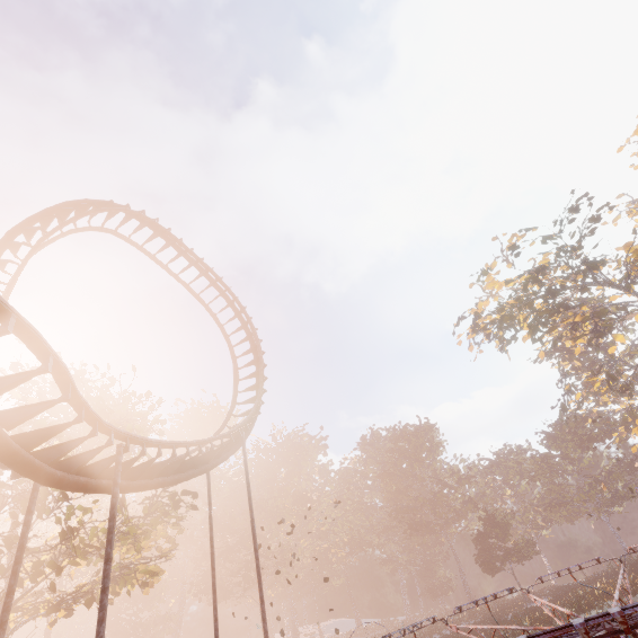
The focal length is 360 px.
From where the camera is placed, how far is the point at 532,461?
180ft

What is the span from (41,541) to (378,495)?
59.3 meters

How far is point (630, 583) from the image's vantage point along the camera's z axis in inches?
1009

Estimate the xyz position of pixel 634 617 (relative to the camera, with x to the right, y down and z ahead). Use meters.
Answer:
(5.34, 5.05, 6.04)

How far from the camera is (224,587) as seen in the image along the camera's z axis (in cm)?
4978

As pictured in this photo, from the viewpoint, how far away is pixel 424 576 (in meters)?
58.5

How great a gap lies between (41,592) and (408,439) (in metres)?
53.0

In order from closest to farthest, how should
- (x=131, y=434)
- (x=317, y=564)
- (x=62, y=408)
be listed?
(x=131, y=434), (x=62, y=408), (x=317, y=564)

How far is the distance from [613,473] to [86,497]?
68.8 m

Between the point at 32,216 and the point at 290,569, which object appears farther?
the point at 290,569

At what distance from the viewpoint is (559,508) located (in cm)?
5550

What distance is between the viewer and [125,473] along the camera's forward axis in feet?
36.2

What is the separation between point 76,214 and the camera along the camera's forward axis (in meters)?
17.4

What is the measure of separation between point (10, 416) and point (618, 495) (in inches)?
2437

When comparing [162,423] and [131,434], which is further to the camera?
[162,423]

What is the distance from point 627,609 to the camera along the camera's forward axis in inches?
118

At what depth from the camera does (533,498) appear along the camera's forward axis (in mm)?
63169

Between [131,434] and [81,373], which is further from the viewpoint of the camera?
[81,373]

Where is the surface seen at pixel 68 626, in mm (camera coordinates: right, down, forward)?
(-44002, 54018, 64777)

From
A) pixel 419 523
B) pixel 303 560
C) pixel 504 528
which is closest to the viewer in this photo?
pixel 504 528

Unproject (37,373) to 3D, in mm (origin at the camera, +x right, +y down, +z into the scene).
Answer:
(-4886, 954, 6384)

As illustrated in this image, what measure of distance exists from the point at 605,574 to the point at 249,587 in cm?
4365

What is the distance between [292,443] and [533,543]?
42.8 m
